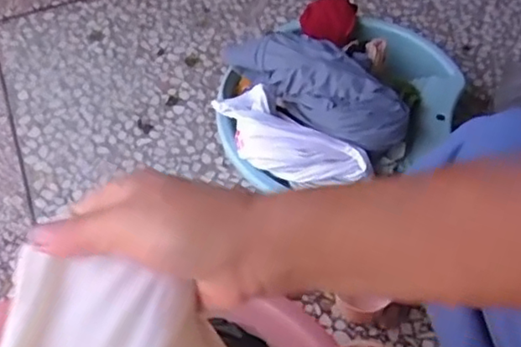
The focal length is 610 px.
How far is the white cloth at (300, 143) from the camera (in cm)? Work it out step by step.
Edges: (216, 100), (346, 183)
Real span: about 19.3 cm
Apparent span = sqrt((346 - 216)^2 + (183 - 100)^2) = 154 px
Depth = focal length * real span / apparent span = 610 * 19.3 / 154 = 76.4 cm
